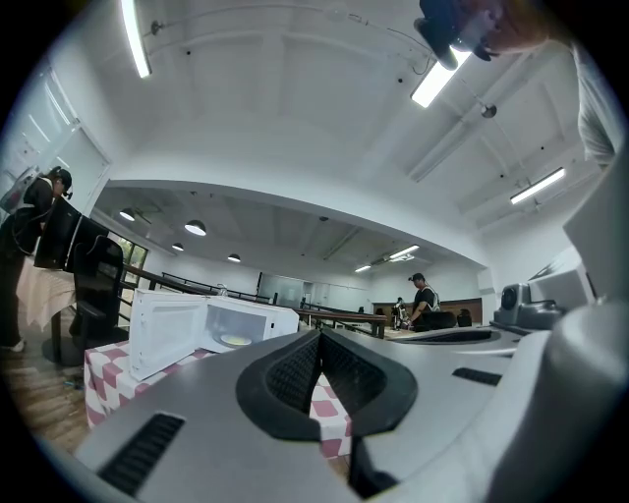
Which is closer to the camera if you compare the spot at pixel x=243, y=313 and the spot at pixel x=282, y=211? the spot at pixel x=243, y=313
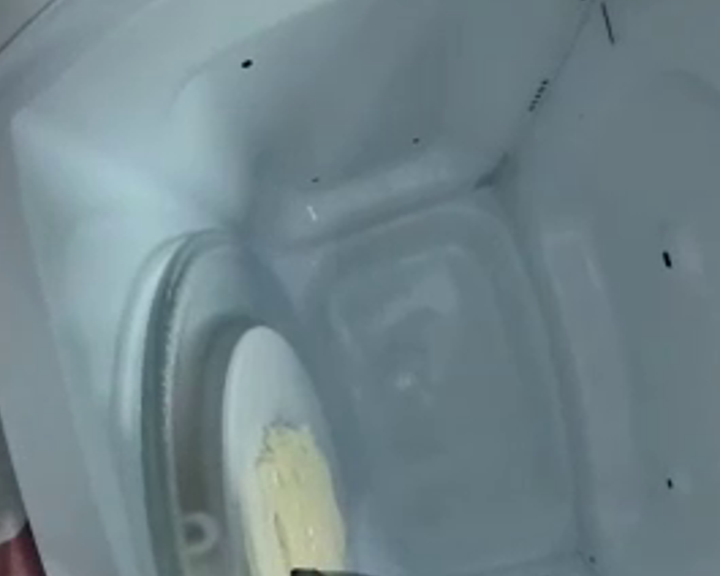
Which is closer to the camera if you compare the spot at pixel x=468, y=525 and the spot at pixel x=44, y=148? the spot at pixel x=44, y=148
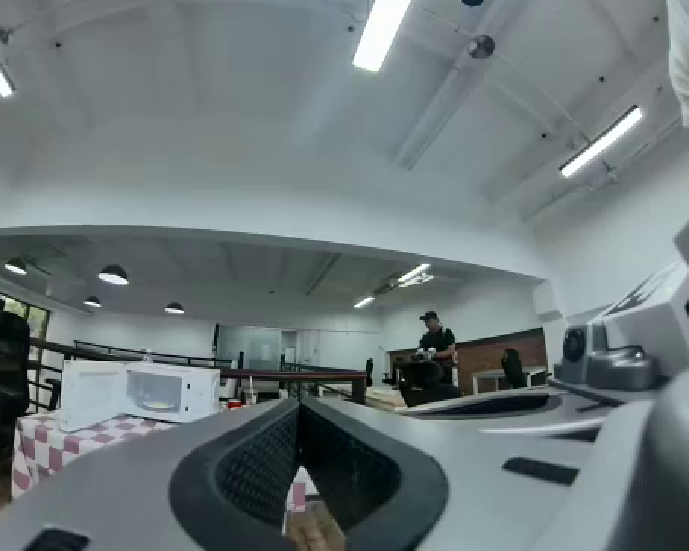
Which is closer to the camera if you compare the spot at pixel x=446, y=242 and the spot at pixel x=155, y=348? the spot at pixel x=446, y=242
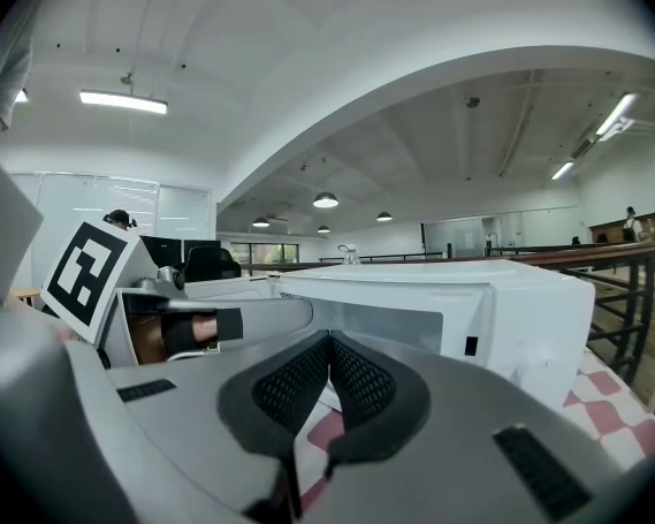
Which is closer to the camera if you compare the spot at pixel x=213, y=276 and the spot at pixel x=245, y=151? the spot at pixel x=213, y=276
